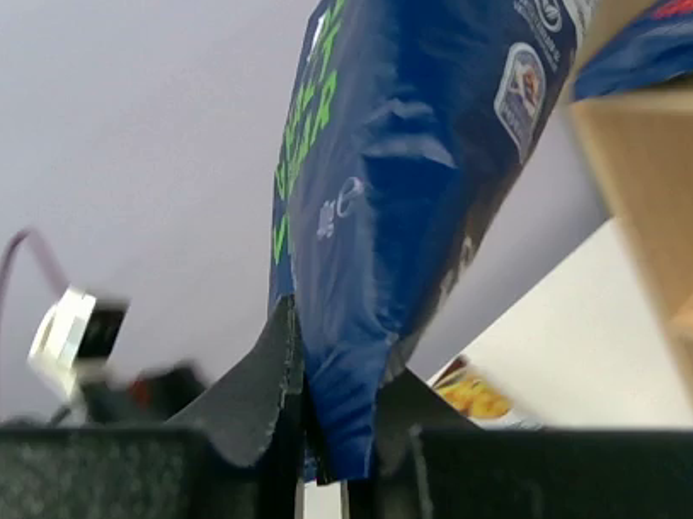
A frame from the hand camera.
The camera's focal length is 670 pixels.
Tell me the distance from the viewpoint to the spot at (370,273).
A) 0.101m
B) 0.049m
A) 0.101m
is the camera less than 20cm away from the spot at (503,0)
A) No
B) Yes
B) Yes
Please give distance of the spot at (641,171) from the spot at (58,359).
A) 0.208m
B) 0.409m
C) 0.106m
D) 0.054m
B) 0.409m
